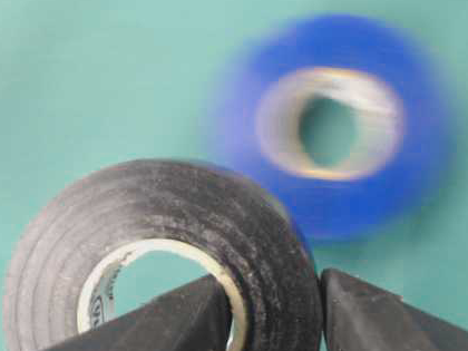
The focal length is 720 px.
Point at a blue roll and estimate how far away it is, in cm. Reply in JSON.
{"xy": [353, 61], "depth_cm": 23.5}
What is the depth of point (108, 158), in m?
0.251
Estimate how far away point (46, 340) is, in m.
0.156
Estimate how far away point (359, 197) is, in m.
0.229
